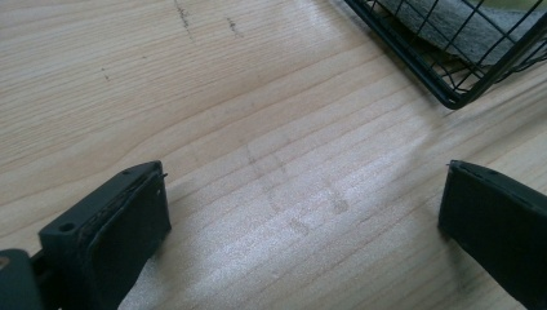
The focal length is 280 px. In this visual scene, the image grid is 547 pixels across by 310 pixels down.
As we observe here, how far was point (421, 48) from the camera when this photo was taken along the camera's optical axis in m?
0.13

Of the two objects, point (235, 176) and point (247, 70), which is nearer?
point (235, 176)

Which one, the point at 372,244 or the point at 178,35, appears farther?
the point at 178,35

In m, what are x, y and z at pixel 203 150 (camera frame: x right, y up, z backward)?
(-0.028, 0.002, -0.111)

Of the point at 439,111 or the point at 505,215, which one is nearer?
the point at 505,215

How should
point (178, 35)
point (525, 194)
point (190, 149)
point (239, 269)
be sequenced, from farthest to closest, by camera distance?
point (178, 35) → point (190, 149) → point (239, 269) → point (525, 194)

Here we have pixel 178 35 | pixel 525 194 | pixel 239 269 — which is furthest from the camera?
pixel 178 35

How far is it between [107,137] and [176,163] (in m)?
0.03

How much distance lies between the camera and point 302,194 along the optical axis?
0.10 m

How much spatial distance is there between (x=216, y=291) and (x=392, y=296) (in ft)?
0.18

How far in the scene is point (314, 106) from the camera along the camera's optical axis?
120mm

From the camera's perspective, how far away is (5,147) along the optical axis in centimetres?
11.3

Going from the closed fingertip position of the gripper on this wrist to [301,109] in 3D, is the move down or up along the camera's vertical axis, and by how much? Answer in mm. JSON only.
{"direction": "up", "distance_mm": 27}

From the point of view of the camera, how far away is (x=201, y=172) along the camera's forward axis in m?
0.11

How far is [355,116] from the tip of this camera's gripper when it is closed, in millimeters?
34

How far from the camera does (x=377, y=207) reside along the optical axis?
100 mm

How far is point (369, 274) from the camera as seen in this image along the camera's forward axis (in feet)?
0.29

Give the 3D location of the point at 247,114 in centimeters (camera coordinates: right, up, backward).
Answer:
(-1.1, 1.7, -11.9)

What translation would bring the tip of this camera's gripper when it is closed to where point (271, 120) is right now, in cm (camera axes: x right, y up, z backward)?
(-1.0, 2.2, -0.3)

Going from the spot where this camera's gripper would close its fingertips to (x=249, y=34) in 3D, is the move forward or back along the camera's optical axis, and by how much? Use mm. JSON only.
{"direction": "forward", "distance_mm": 27}

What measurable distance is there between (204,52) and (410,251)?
0.399 ft

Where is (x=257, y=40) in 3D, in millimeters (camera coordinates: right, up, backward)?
(-8, 57, -138)

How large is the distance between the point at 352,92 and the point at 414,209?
0.06 metres

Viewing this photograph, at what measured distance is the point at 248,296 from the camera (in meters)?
0.09

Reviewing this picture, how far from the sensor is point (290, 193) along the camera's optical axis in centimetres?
10.3

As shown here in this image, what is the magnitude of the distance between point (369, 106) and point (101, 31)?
5.46 inches

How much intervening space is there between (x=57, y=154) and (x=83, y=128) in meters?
0.01
